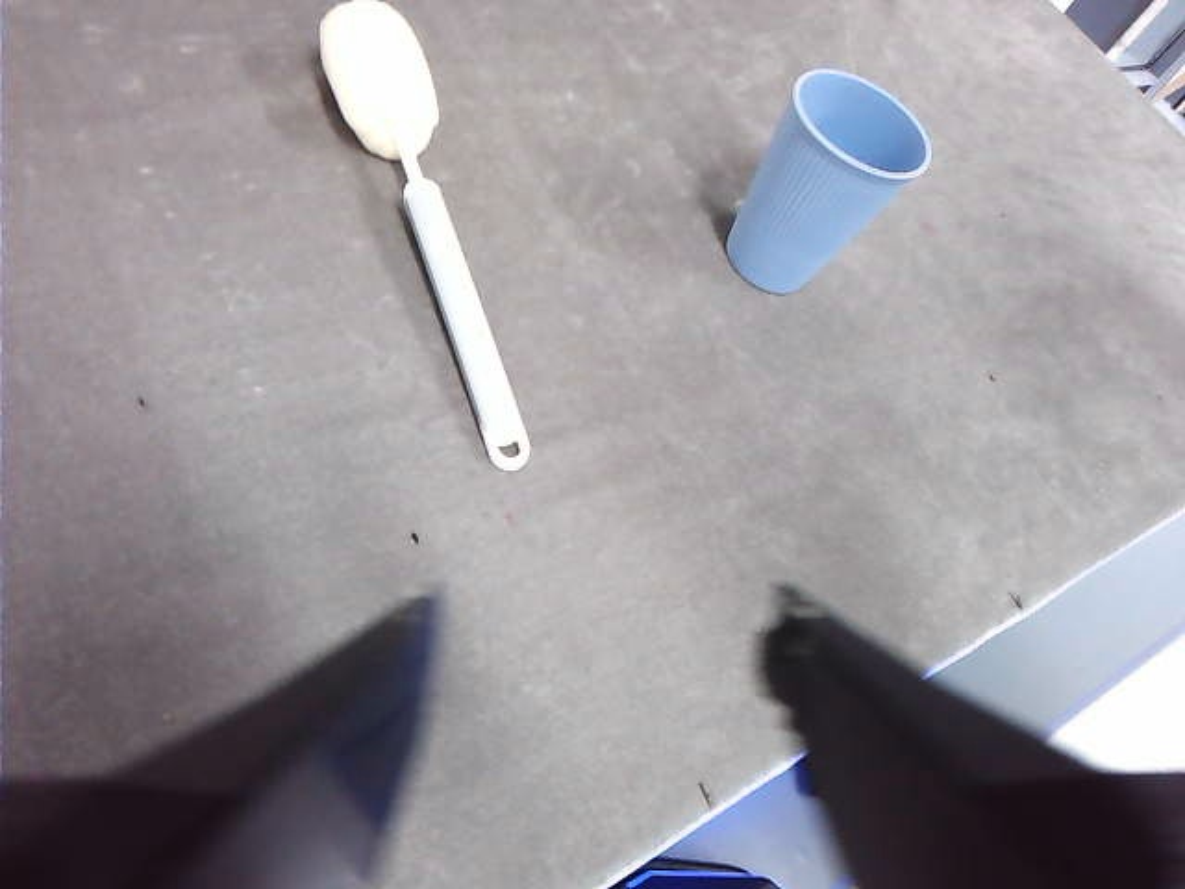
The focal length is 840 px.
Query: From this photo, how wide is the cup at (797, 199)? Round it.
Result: Around 3 in.
